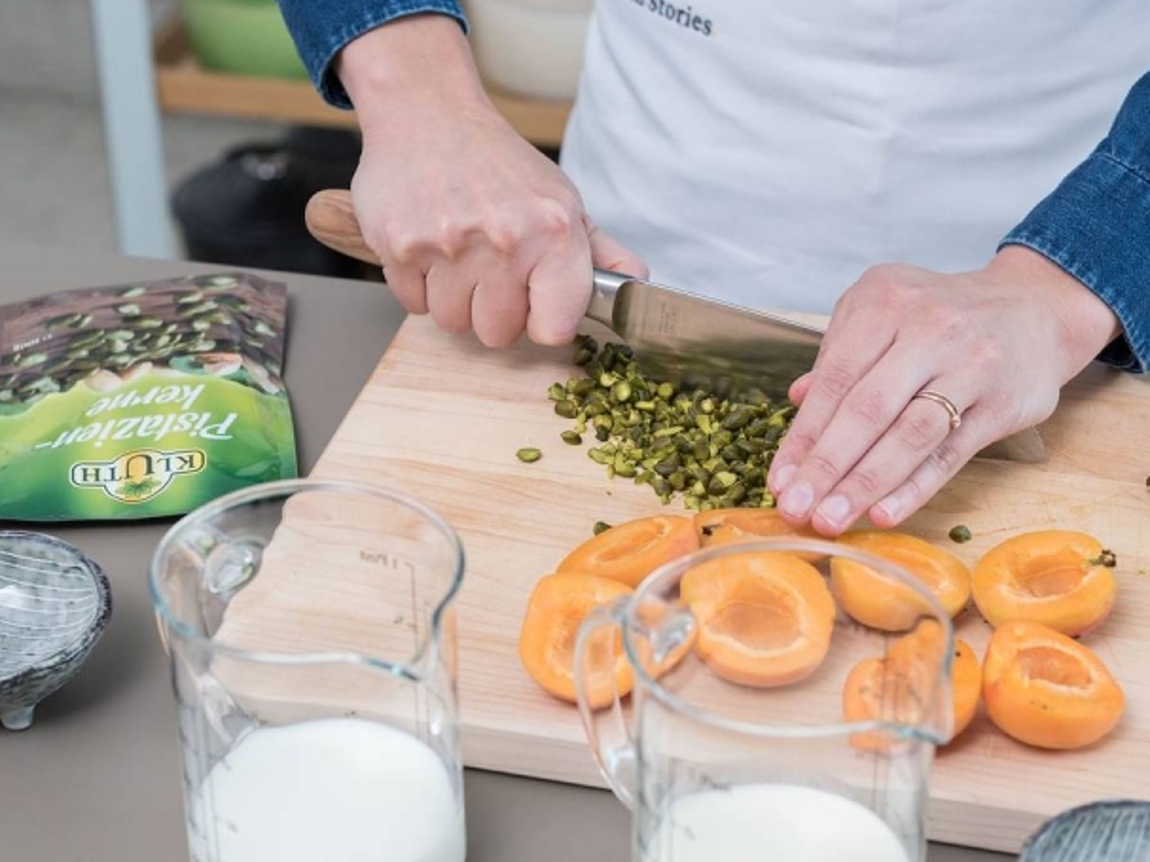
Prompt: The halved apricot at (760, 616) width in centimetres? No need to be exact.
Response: 5 cm.

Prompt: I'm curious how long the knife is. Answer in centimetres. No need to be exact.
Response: 31 cm.

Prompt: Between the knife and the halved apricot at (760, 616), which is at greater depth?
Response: The knife.

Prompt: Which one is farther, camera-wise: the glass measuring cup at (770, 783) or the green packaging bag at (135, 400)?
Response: The green packaging bag.

